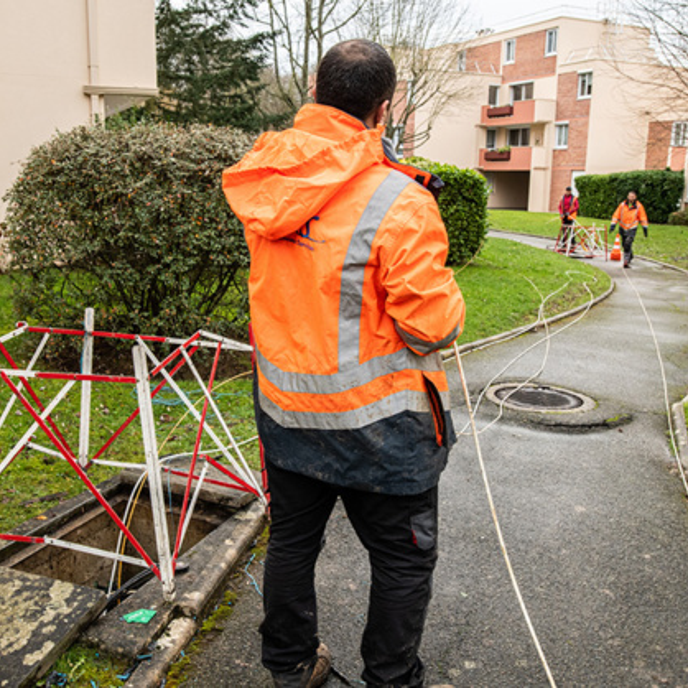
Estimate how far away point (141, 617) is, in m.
3.04
